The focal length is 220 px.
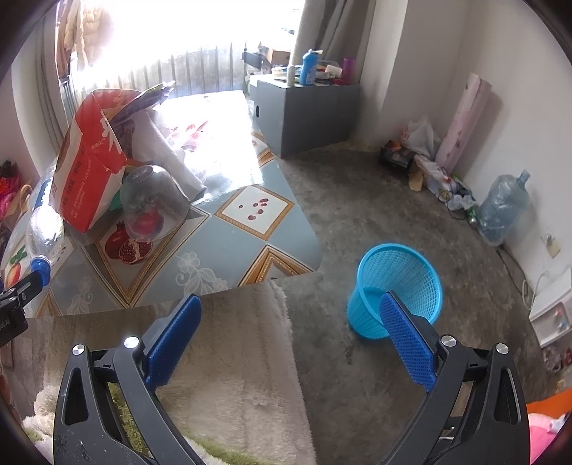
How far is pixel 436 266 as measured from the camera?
783 millimetres

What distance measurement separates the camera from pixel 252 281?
18.2 centimetres

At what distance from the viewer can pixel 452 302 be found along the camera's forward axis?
683 millimetres

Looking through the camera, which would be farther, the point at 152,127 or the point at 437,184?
the point at 437,184

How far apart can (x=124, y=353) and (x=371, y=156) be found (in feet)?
4.68

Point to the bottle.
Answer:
(44, 233)

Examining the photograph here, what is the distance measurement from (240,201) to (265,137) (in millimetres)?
1047

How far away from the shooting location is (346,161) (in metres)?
1.18

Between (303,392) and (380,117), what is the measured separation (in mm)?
1398

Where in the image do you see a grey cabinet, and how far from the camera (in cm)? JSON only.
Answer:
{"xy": [304, 111], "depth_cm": 97.6}

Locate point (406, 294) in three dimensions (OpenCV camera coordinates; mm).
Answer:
(355, 182, 604)

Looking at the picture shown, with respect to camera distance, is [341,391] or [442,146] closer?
[341,391]

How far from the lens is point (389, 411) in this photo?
0.45 metres

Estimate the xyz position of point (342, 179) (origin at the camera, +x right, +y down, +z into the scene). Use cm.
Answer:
(24.9, -28.6, 106.3)

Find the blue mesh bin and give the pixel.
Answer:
(397, 286)

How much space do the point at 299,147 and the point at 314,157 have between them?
3.92 inches

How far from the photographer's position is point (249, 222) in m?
0.22

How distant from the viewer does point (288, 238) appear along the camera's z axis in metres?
0.22

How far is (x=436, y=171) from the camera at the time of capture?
1.06m

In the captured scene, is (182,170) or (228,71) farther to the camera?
(228,71)

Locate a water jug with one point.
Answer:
(500,207)
